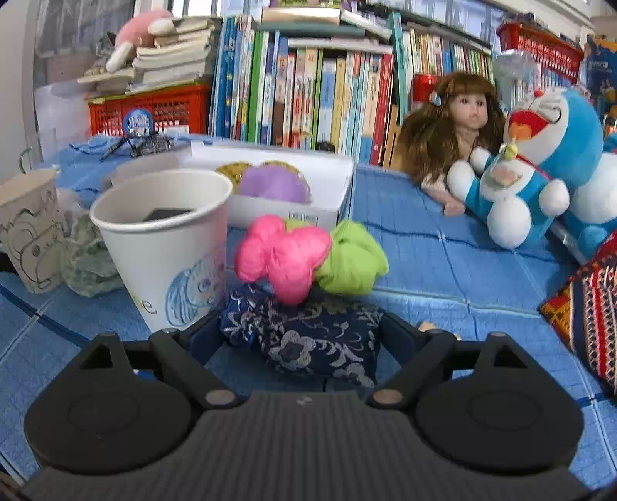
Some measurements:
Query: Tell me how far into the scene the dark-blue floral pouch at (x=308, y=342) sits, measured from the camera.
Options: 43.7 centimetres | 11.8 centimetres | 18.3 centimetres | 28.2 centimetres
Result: 11.8 centimetres
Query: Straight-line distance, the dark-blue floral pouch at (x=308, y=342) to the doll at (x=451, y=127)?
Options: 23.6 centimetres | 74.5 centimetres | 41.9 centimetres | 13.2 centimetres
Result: 41.9 centimetres
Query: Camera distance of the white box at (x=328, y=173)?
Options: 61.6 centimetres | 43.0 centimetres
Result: 43.0 centimetres
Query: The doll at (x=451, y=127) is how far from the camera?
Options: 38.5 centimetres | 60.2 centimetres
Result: 38.5 centimetres
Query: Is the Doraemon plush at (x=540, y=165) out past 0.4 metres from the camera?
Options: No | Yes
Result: No
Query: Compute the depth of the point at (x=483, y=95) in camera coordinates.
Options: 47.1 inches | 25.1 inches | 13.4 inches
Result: 13.4 inches
